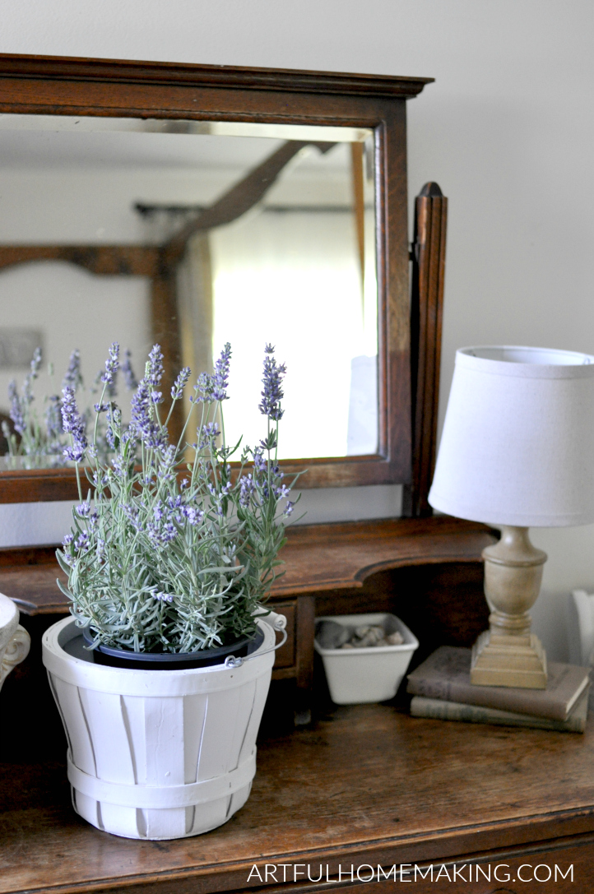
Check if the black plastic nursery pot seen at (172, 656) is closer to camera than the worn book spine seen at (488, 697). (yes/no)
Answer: Yes
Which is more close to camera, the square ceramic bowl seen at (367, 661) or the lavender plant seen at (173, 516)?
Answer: The lavender plant
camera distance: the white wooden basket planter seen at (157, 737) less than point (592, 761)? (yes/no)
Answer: Yes
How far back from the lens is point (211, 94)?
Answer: 148.7 cm
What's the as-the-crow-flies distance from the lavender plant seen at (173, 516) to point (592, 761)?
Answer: 59.2 cm
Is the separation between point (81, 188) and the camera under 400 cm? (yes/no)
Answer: Yes
